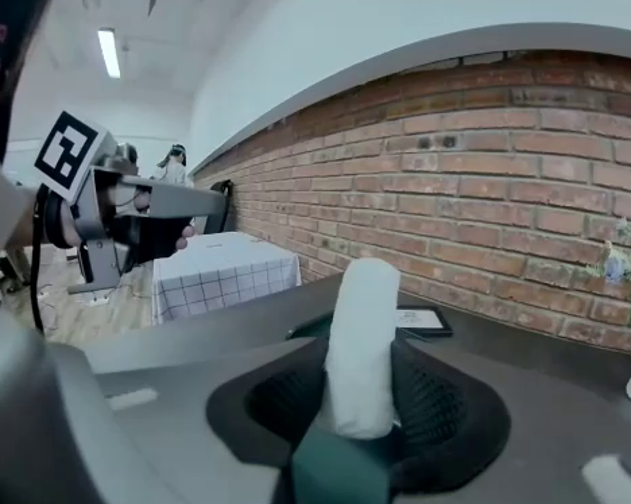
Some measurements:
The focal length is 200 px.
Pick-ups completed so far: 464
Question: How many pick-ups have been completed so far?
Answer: So far, 464 pick-ups have been completed.

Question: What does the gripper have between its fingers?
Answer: It has a white, rounded cylindrical object between its dark fingers.

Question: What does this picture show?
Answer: It shows a close-up view from a gripper with a white cylindrical object over a dark table, beside a brick wall.

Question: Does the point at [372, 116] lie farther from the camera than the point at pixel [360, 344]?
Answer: yes

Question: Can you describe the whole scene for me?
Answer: A gripper with dark, textured fingers is over a dark tabletop in a room with a brick wall along one side. On the left, a hand is holding another gripper device with a black-and-white square marker on it. Further back are a table with a checked white cloth and a person in pale clothing.

